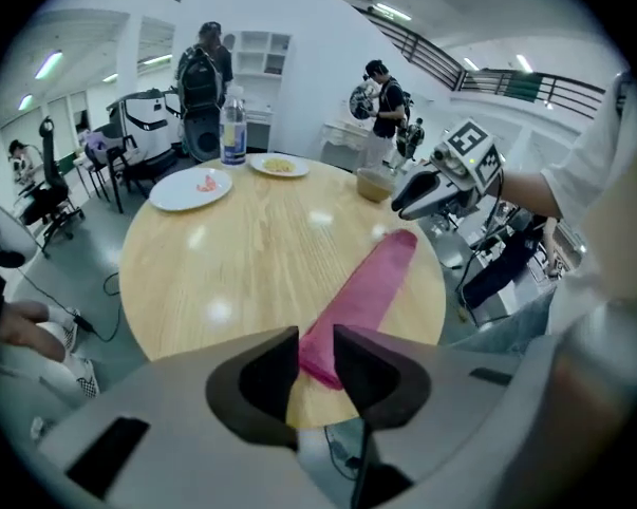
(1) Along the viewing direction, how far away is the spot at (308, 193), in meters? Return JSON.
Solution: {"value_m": 0.322}
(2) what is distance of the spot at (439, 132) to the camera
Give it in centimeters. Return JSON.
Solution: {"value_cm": 250.1}
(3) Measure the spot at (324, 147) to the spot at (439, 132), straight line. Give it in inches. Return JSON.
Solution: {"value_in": 113.8}
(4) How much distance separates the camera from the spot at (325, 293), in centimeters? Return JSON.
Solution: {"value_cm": 18.7}
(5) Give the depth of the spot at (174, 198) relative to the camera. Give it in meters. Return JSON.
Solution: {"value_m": 0.204}
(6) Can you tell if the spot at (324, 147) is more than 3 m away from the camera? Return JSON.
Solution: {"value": false}
